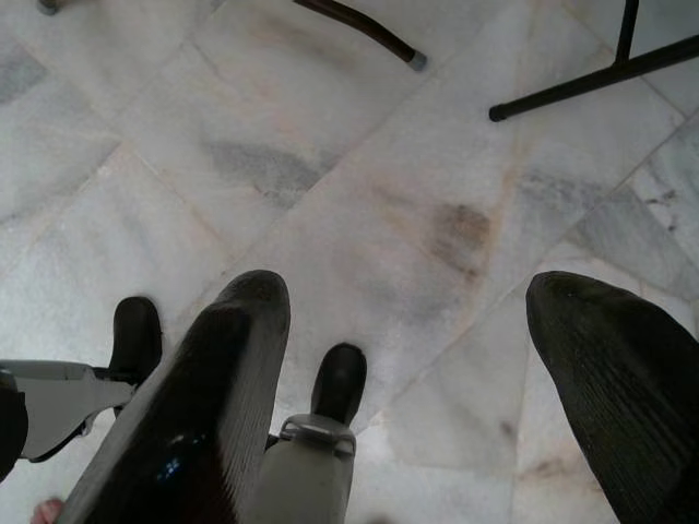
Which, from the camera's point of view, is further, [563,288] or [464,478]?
[464,478]

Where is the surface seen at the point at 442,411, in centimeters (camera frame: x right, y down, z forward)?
(13.8, 22.2, 64.9)

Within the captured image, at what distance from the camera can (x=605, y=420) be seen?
2.83 inches

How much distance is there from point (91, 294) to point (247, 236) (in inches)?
10.43

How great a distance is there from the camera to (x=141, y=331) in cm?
64.6

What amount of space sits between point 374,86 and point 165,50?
346 mm

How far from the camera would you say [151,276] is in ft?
2.257

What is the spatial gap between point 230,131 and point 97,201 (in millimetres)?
241

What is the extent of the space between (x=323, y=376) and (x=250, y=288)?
22.87 inches

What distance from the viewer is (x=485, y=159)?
671mm

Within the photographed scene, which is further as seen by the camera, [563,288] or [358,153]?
[358,153]

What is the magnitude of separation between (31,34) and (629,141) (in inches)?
38.36

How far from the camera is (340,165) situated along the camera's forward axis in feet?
2.236

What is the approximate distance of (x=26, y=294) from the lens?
2.300ft

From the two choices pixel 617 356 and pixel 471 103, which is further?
pixel 471 103

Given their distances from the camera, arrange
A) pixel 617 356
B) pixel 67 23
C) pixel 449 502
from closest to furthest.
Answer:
pixel 617 356
pixel 449 502
pixel 67 23

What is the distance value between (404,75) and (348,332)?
0.406m

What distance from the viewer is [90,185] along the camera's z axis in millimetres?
705

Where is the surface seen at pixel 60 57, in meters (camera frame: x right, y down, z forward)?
(-0.476, -0.336, 0.725)

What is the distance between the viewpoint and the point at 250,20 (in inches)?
27.85

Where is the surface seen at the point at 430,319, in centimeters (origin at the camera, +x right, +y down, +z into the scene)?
(12.2, 8.8, 65.8)

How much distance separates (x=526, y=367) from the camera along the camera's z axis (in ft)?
2.116

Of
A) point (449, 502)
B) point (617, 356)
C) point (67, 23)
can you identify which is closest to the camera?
point (617, 356)
